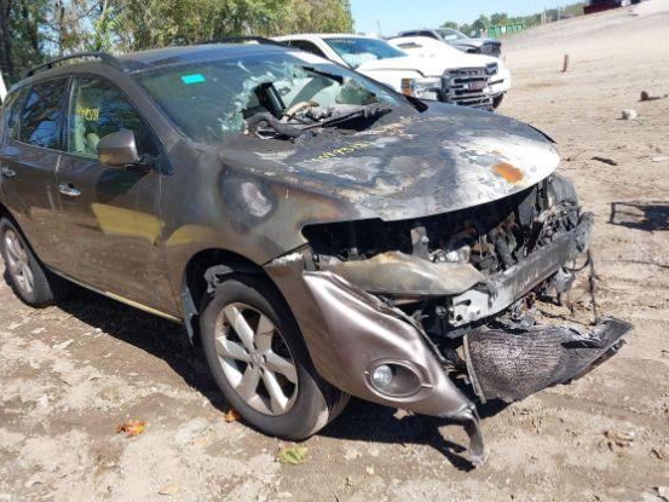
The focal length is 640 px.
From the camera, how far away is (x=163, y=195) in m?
3.29

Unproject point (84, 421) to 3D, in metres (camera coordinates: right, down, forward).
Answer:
(-1.46, 0.99, 3.69)

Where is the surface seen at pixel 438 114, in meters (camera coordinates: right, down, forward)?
(0.66, -0.87, 4.05)

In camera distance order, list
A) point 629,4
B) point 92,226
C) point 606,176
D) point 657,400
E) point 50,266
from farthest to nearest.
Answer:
1. point 629,4
2. point 606,176
3. point 50,266
4. point 92,226
5. point 657,400

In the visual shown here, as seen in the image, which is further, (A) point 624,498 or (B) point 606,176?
(B) point 606,176

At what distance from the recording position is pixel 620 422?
3.08m

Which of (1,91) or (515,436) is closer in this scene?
(515,436)

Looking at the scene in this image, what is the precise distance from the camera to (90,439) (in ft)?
11.5

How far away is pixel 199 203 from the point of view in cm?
309

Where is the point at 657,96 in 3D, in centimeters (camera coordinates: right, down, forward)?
(583, -280, 1155)

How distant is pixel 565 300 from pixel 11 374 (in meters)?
3.81

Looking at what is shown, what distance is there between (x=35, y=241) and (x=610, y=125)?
8504 millimetres

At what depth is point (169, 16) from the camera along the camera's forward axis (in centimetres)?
1940

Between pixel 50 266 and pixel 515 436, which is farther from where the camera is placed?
pixel 50 266

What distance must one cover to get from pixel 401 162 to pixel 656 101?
33.5ft

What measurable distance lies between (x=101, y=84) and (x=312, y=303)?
2.21 meters

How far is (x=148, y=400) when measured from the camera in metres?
3.80

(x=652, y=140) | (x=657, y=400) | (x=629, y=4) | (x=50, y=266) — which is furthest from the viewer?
(x=629, y=4)

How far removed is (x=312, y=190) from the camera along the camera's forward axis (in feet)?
8.99

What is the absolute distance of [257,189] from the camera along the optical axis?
9.48 feet

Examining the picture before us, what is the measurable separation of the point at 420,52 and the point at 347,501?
9628 mm

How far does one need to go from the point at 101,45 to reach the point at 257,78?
11.2 metres

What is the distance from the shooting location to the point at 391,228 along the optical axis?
2.84 meters
